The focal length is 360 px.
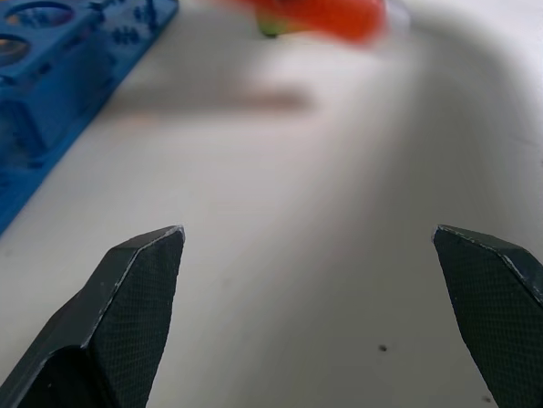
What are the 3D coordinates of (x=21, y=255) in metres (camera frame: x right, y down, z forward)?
(-0.094, 0.019, 0.135)

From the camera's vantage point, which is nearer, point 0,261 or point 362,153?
point 0,261

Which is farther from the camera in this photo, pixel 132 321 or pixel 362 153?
pixel 362 153

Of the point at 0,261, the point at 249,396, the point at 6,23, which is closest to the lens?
the point at 249,396

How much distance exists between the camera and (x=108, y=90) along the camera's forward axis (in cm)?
20.4

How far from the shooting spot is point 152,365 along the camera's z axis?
7.5 centimetres

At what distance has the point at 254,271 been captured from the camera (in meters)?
0.138

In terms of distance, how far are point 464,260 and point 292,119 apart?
0.136 m

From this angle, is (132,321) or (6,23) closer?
(132,321)

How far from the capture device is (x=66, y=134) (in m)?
0.174

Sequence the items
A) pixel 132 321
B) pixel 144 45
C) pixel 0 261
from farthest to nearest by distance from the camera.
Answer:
pixel 144 45, pixel 0 261, pixel 132 321

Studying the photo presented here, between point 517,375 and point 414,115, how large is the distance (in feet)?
0.591

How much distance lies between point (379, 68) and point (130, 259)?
0.756ft

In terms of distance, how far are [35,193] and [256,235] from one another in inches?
3.81

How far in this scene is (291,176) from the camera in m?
0.174

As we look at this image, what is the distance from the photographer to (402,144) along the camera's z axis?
198mm

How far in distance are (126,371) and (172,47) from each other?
22.7 cm

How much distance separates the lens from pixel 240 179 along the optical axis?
169 mm

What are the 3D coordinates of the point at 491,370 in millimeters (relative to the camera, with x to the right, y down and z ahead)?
(46, 35, 74)

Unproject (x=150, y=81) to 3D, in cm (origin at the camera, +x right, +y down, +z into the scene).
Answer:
(-7.2, -7.3, 21.5)

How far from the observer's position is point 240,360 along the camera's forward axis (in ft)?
0.374

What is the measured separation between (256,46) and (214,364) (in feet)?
0.702

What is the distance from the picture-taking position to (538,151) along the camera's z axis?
0.208 metres
